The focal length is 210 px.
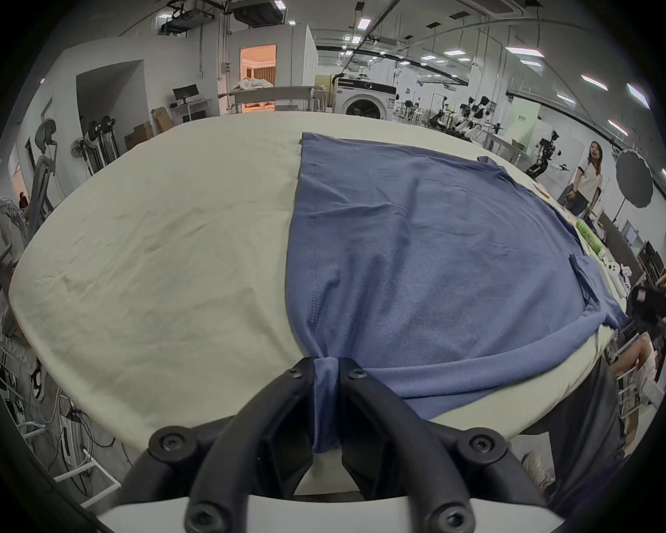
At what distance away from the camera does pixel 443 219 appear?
240mm

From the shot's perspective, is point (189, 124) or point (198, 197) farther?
point (189, 124)

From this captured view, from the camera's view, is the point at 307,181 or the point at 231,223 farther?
the point at 307,181

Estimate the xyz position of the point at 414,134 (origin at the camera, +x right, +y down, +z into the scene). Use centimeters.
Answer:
(30.1, -48.7, 62.2)

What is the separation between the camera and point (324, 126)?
1.640ft

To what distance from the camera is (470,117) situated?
3442mm

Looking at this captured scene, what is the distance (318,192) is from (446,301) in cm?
16.9

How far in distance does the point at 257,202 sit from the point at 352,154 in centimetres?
21.4

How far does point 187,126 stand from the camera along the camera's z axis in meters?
0.648

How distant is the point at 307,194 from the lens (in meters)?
0.209

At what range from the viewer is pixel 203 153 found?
0.314 m

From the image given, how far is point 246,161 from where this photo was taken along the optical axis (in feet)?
0.905

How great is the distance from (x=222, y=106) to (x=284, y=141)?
688.7 cm

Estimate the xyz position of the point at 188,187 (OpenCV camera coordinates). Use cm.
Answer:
(-18.8, -10.5, 21.4)

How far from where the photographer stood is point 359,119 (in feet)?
2.348

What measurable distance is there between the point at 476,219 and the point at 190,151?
0.551m

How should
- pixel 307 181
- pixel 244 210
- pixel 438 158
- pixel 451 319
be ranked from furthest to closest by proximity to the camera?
pixel 438 158 → pixel 307 181 → pixel 244 210 → pixel 451 319

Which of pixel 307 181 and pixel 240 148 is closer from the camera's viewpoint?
pixel 307 181

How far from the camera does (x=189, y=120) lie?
365.0 centimetres

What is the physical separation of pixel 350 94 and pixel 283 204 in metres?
2.102

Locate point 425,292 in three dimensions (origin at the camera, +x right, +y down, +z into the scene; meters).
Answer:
(0.080, 0.022, 0.164)

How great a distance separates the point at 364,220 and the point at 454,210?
5.53 inches

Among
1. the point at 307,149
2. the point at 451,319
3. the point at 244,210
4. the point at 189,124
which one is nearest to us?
the point at 451,319
